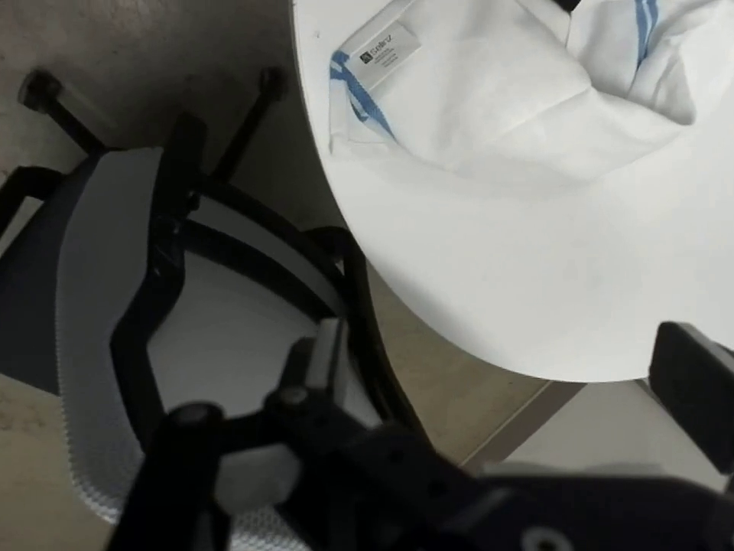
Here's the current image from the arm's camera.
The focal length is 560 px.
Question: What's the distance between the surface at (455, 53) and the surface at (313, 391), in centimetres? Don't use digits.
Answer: Thirty-two centimetres.

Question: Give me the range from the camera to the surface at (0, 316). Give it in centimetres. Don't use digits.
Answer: Eighty-two centimetres.

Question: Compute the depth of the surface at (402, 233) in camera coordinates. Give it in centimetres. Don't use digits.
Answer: Fifty-four centimetres.

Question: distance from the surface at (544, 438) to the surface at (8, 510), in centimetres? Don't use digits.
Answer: One hundred fifty-seven centimetres.

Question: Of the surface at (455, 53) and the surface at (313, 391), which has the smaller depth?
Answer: The surface at (313, 391).

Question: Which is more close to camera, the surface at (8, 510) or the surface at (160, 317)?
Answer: The surface at (160, 317).

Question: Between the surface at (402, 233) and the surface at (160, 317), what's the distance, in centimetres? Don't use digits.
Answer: Twenty-three centimetres.

